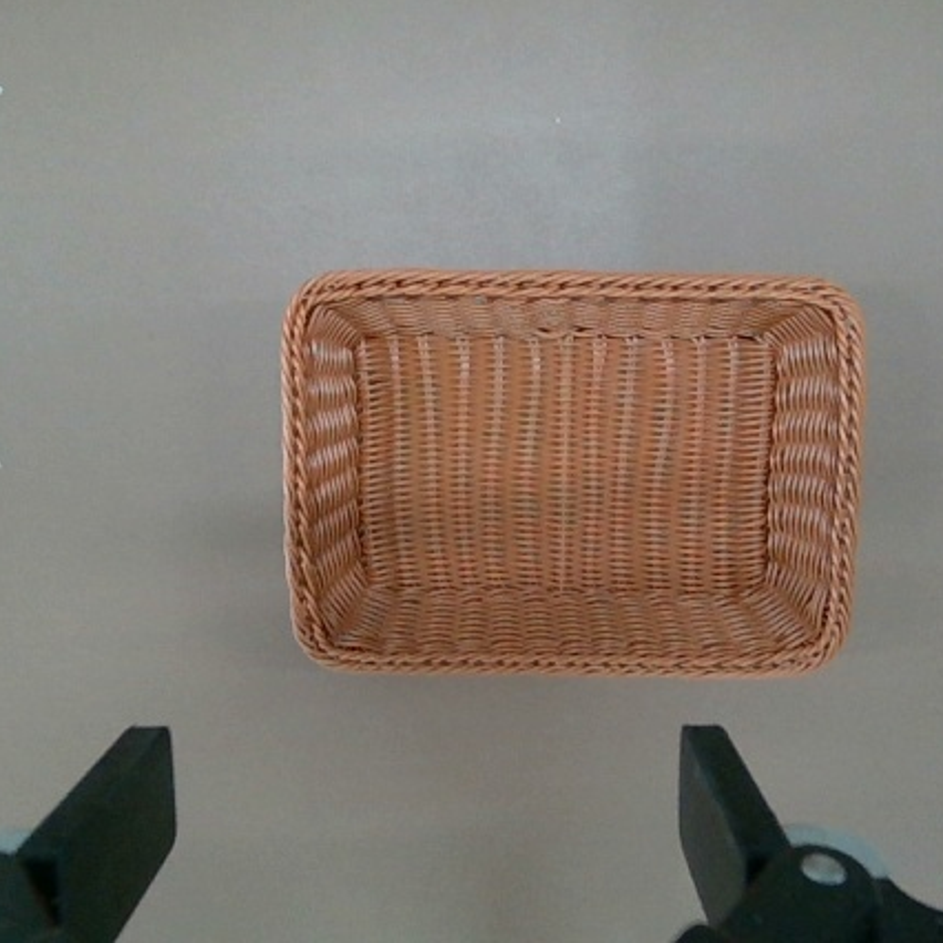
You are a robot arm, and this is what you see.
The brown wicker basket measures 9.5 inches across.
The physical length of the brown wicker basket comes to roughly 13.4 inches.
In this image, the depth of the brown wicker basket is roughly 22.5 inches.
